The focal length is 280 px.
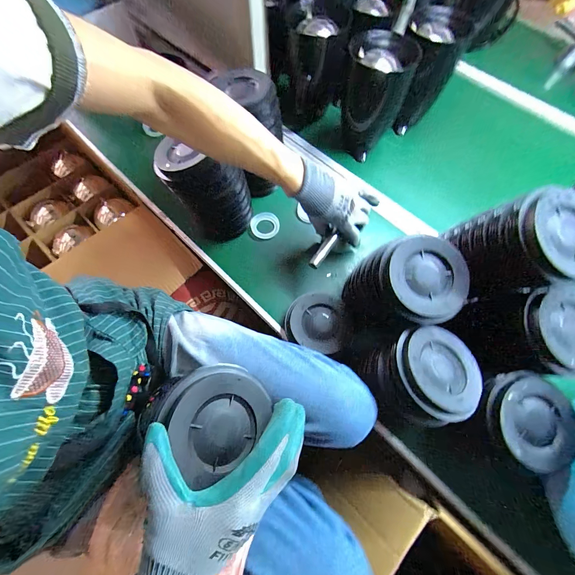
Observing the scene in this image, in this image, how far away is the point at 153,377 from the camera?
0.397m

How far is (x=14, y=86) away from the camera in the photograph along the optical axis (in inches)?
7.27

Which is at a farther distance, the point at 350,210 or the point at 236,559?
the point at 350,210

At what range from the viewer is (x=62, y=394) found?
0.270 metres

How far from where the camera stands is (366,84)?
1.939 feet

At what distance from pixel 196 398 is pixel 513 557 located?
0.489 m

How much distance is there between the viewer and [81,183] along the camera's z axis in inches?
27.62

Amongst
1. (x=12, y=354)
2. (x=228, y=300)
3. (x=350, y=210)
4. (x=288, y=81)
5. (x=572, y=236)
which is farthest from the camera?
(x=288, y=81)

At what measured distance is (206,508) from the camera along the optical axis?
0.695 ft

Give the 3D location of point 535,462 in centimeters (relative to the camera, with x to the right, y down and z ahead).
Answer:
(30.5, 21.6, 34.4)

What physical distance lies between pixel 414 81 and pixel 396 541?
783 millimetres

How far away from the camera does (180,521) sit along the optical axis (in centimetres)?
20.7

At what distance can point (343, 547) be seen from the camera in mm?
280

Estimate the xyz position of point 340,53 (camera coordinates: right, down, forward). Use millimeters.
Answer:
(101, -447, 552)

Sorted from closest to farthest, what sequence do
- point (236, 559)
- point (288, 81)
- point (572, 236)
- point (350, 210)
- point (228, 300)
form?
1. point (236, 559)
2. point (572, 236)
3. point (350, 210)
4. point (228, 300)
5. point (288, 81)

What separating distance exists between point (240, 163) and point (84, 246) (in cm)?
48.9

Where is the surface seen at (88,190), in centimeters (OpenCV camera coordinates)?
(-50.5, -24.4, 70.7)

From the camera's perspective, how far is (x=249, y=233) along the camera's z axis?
1.899ft

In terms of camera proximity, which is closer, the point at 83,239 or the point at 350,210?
the point at 350,210

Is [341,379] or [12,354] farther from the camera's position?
[341,379]

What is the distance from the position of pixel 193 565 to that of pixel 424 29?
88.4cm

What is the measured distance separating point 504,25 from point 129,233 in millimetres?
1206

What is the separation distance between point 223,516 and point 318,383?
0.176 m
